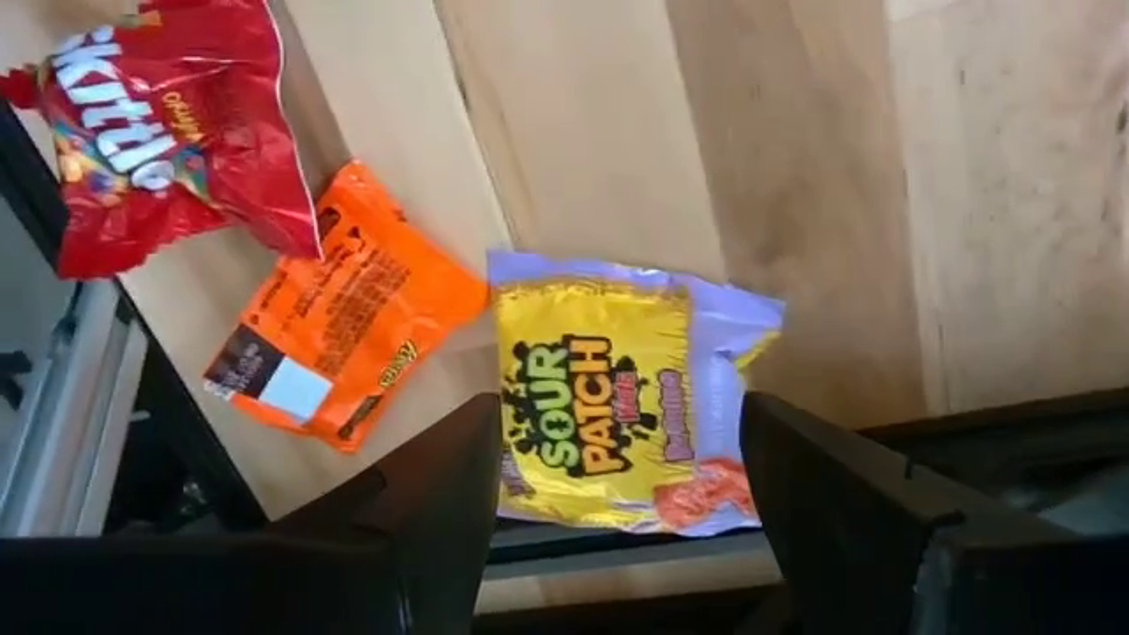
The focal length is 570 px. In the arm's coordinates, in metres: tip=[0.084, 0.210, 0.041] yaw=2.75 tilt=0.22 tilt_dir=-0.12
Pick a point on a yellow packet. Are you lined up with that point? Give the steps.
Yellow packet: pixel (607, 410)
Going straight down, the gripper lands at: (648, 339)
Offset right in the picture ≈ -0.008 m
Offset up in the picture ≈ -0.020 m
Picture right, in the arm's axes = (cos(yaw), sin(yaw)) = (cos(2.75), sin(2.75)) = (-0.924, 0.382)
Picture up, in the arm's axes = (-sin(yaw), cos(yaw)) = (-0.382, -0.924)
Move = offset right × picture right + offset up × picture up = -0.008 × (-0.924, 0.382) + (-0.020) × (-0.382, -0.924) = (0.015, 0.015) m
New position = tip + move = (0.084, 0.210) + (0.015, 0.015) = (0.099, 0.225) m
Length of the move = √(0.015² + 0.015²) = 0.021 m
Lined up (within 0.02 m)? 0.021 ≥ 0.02, so no
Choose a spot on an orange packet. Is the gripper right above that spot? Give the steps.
Orange packet: pixel (344, 327)
Going straight down, the gripper lands at: (648, 339)
Offset right in the picture ≈ -0.084 m
Offset up in the picture ≈ -0.007 m, ignoring height (the point only appears above the landing spot because of the viewpoint)
Picture right, in the arm's axes = (cos(yaw), sin(yaw)) = (cos(2.75), sin(2.75)) = (-0.924, 0.382)
Picture up, in the arm's axes = (-sin(yaw), cos(yaw)) = (-0.382, -0.924)
Move = offset right × picture right + offset up × picture up = -0.084 × (-0.924, 0.382) + (-0.007) × (-0.382, -0.924) = (0.080, -0.026) m
New position = tip + move = (0.084, 0.210) + (0.080, -0.026) = (0.164, 0.184) m
Length of the move = √(0.080² + (-0.026)²) = 0.084 m
Lined up (within 0.02 m)? 0.084 ≥ 0.02, so no
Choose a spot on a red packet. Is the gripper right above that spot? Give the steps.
Red packet: pixel (152, 122)
Going straight down, the gripper lands at: (648, 339)
Offset right in the picture ≈ -0.111 m
Offset up in the picture ≈ 0.049 m
Picture right, in the arm's axes = (cos(yaw), sin(yaw)) = (cos(2.75), sin(2.75)) = (-0.924, 0.382)
Picture up, in the arm's axes = (-sin(yaw), cos(yaw)) = (-0.382, -0.924)
Move = offset right × picture right + offset up × picture up = -0.111 × (-0.924, 0.382) + 0.049 × (-0.382, -0.924) = (0.084, -0.088) m
New position = tip + move = (0.084, 0.210) + (0.084, -0.088) = (0.168, 0.122) m
Length of the move = √(0.084² + (-0.088)²) = 0.122 m
Lined up (within 0.02 m)? 0.122 ≥ 0.02, so no
